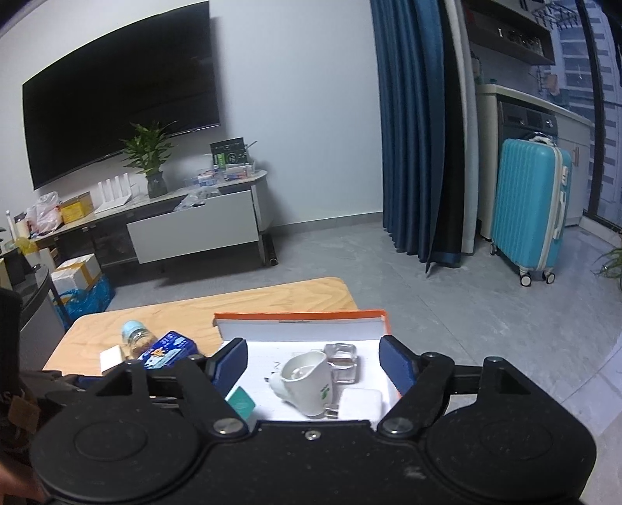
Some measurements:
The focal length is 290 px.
Distance (the round socket seen at x=307, y=383, the point at x=252, y=32) - 168.9 centimetres.
greater camera distance (the round socket seen at x=307, y=383, the point at x=364, y=112) - The point at x=364, y=112.
shallower of the point at x=207, y=371 and the white charger block seen at x=360, y=402 - The point at x=207, y=371.
measured depth of the point at x=451, y=60 - 82.8 centimetres.
the point at x=530, y=138 depth from viewpoint - 110.2 centimetres.
the point at x=214, y=65 z-depth - 119.4 centimetres.
distance camera to the point at x=252, y=32 - 113.4 centimetres.
